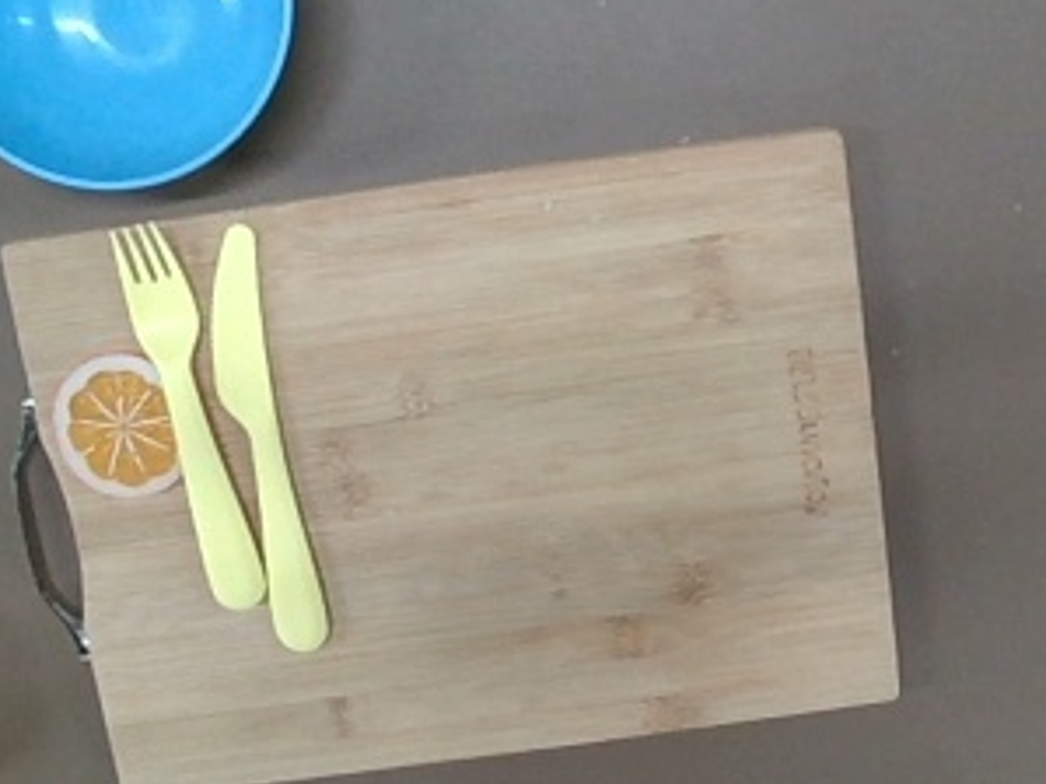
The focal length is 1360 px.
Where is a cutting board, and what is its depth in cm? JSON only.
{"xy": [578, 379], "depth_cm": 53.4}
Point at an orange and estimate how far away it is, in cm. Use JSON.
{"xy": [110, 411], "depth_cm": 53.0}
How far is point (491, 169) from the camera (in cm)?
53.5
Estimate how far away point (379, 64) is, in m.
0.53
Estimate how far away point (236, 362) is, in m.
0.53
